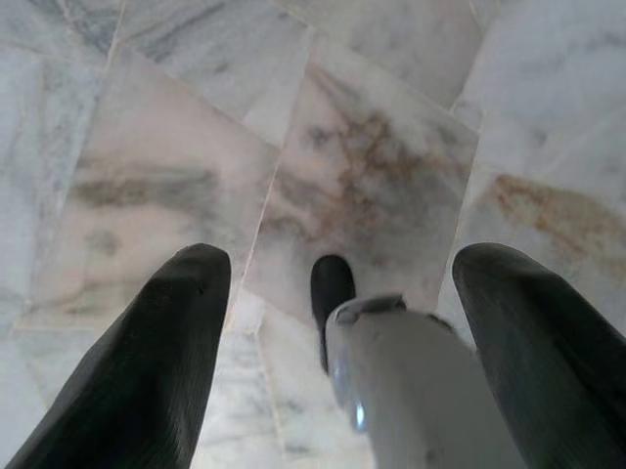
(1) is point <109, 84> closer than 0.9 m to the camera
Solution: yes
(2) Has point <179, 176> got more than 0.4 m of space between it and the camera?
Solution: yes
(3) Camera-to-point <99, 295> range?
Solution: Looks like 0.624 m.
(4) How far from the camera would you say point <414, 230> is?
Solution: That's 0.642 m.
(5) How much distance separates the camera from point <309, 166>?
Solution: The camera is 0.639 m from point <309, 166>.
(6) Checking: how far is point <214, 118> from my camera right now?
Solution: About 0.635 m from the camera.
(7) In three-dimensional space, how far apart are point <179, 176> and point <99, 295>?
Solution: Best guess: 0.227 m.
